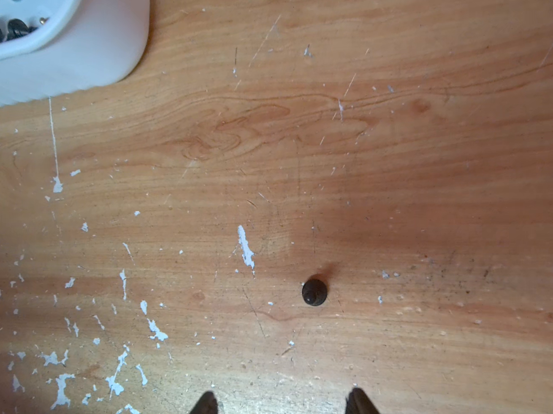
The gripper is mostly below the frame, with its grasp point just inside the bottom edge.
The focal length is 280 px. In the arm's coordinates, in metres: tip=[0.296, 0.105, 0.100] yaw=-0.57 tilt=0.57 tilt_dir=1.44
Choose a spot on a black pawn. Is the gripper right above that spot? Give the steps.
Black pawn: pixel (313, 291)
Going straight down, the gripper lands at: (321, 336)
Gap right in the picture ~ -0.003 m
Gap up in the picture ~ 0.028 m
Picture right, in the arm's axes = (cos(yaw), sin(yaw)) = (cos(-0.57), sin(-0.57)) = (0.842, -0.540)
Picture up, in the arm's axes = (-sin(yaw), cos(yaw)) = (0.540, 0.842)
Move = gap right * picture right + gap up * picture up = -0.003 * (0.842, -0.540) + 0.028 * (0.540, 0.842) = (0.013, 0.025) m
New position = tip + move = (0.296, 0.105) + (0.013, 0.025) = (0.309, 0.130) m
Distance to move = sqrt(0.013**2 + 0.025**2) = 0.028 m
Lined up (within 0.02 m)? 0.028 >= 0.02, so no
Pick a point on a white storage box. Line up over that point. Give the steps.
White storage box: pixel (83, 51)
Going straight down, the gripper lands at: (321, 336)
Gap right in the picture ~ -0.145 m
Gap up in the picture ~ 0.166 m
Picture right, in the arm's axes = (cos(yaw), sin(yaw)) = (cos(-0.57), sin(-0.57)) = (0.842, -0.540)
Picture up, in the arm's axes = (-sin(yaw), cos(yaw)) = (0.540, 0.842)
Move = gap right * picture right + gap up * picture up = -0.145 * (0.842, -0.540) + 0.166 * (0.540, 0.842) = (-0.032, 0.218) m
New position = tip + move = (0.296, 0.105) + (-0.032, 0.218) = (0.264, 0.323) m
Distance to move = sqrt((-0.032)**2 + 0.218**2) = 0.220 m
Already lined up (within 0.02 m)? 0.220 >= 0.02, so no
